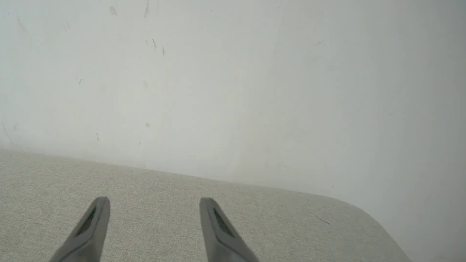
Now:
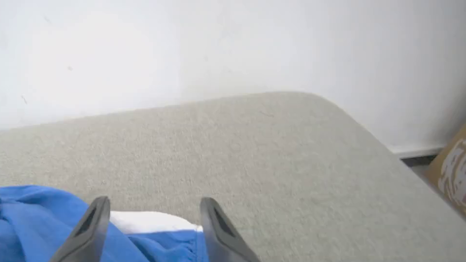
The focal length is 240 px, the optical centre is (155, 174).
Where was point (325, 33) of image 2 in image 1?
[379, 157]
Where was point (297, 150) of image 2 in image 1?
out of view
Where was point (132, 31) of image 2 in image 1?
[211, 111]
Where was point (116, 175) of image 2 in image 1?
[185, 240]
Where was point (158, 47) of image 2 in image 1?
[228, 129]
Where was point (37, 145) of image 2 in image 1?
[111, 187]
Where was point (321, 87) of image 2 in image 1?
[364, 201]
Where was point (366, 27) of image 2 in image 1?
[416, 161]
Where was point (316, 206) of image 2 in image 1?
out of view
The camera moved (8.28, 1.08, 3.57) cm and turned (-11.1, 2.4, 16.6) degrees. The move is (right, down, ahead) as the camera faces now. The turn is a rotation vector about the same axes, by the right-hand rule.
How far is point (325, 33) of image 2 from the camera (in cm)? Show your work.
Same point in image 1: (379, 157)
Lens distortion: too large to triangulate
Depth ≈ 44.3 cm
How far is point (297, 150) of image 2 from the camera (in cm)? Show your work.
Same point in image 1: out of view, so can't triangulate
Depth ≈ 27.8 cm
